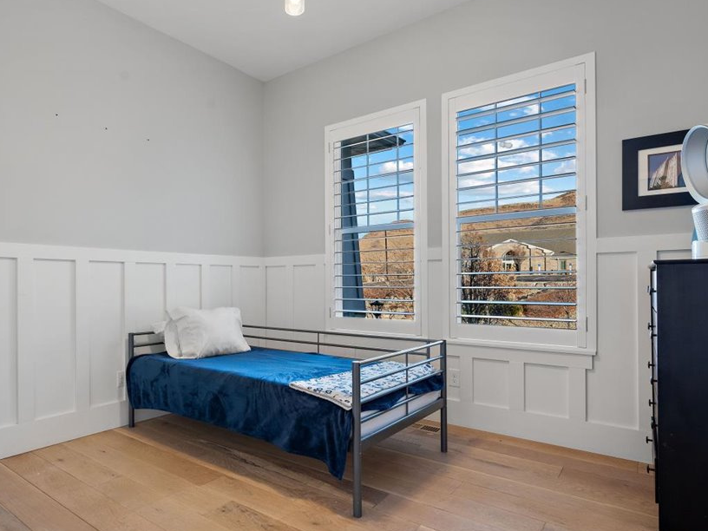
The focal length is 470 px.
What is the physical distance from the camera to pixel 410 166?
11.4ft

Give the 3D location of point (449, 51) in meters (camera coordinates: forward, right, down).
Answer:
(3.33, 0.62, -1.44)

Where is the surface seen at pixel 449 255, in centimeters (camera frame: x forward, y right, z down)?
(327, 62, -6)

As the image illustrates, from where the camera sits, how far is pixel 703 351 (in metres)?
1.90

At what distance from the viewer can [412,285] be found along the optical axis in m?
3.43

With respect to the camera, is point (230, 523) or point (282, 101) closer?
point (230, 523)

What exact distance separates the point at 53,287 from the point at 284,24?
242 cm

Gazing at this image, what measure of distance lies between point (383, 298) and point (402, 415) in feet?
4.20

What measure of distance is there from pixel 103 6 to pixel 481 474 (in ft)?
12.1

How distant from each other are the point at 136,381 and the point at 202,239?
1.25 m

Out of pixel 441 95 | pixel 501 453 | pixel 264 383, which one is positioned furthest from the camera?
pixel 441 95

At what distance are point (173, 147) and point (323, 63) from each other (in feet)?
4.71

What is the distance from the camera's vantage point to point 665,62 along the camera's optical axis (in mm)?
2710

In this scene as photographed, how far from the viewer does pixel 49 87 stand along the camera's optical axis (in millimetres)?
2675

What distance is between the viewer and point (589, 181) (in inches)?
113

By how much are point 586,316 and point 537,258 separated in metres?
0.42

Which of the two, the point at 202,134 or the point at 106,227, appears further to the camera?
the point at 202,134

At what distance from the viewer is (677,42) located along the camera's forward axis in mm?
2686

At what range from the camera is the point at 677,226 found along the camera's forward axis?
8.69 ft

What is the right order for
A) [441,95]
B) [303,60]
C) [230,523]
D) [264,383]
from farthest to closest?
[303,60], [441,95], [264,383], [230,523]

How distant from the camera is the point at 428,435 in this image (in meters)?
3.04

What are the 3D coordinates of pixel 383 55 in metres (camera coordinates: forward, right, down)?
(3.61, 0.19, -1.57)

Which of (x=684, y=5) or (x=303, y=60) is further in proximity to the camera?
(x=303, y=60)
